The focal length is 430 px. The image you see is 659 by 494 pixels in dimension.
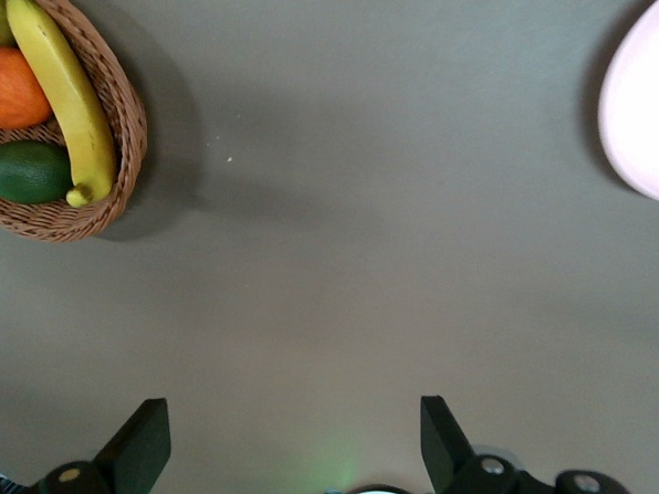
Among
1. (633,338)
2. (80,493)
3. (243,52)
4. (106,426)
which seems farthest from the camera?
(106,426)

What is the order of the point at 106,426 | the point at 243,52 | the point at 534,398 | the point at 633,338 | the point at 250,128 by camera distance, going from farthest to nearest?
the point at 106,426
the point at 534,398
the point at 633,338
the point at 250,128
the point at 243,52

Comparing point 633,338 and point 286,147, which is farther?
point 633,338

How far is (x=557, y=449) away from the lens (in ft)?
1.76

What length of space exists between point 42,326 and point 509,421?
2.066ft

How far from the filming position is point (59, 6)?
35.2 centimetres

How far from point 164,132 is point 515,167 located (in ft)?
1.18

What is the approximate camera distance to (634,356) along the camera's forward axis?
0.47 m

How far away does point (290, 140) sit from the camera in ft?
1.42

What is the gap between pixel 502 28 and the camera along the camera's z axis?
0.37 metres

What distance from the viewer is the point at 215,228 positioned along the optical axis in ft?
1.59

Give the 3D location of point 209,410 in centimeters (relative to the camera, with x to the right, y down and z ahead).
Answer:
(-16.8, 22.9, 59.4)

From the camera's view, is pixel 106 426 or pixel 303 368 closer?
pixel 303 368

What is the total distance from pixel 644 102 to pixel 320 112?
0.29m

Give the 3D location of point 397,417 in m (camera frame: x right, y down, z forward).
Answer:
(0.088, 0.220, 0.552)

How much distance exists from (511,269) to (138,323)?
1.504 ft

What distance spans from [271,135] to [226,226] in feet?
0.38

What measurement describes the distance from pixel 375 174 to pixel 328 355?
0.764 ft

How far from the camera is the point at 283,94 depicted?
0.42 m

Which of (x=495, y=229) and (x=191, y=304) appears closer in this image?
(x=495, y=229)

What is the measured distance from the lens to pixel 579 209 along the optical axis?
42.1 cm

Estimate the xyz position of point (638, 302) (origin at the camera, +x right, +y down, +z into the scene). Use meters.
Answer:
(0.324, 0.058, 0.449)

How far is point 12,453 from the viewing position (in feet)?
2.28
